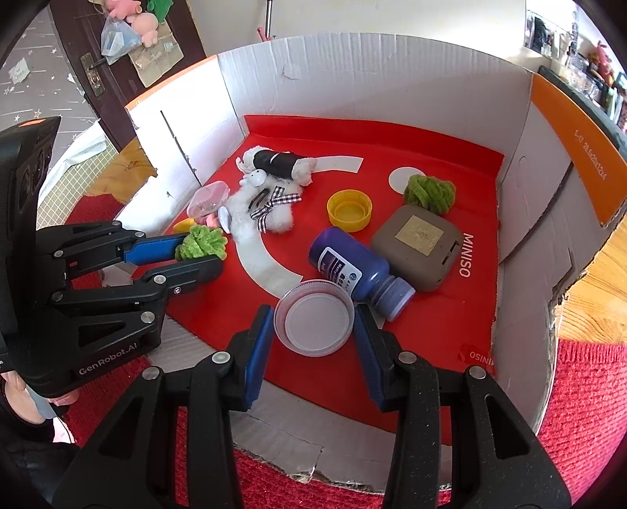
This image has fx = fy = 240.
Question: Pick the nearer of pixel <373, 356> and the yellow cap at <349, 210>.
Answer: pixel <373, 356>

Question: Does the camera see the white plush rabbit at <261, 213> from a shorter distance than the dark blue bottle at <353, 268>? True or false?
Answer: False

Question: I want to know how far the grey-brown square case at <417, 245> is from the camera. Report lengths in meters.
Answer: 0.124

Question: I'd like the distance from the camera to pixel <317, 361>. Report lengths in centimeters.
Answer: 11.5

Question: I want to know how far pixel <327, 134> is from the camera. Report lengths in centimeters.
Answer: 21.0

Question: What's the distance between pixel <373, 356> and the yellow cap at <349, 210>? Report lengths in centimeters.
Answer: 10.9

